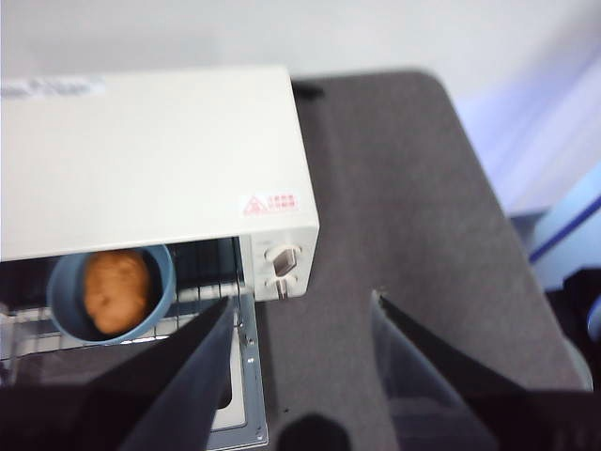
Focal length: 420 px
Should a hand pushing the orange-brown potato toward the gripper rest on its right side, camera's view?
No
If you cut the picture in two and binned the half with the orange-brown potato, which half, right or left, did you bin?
Left
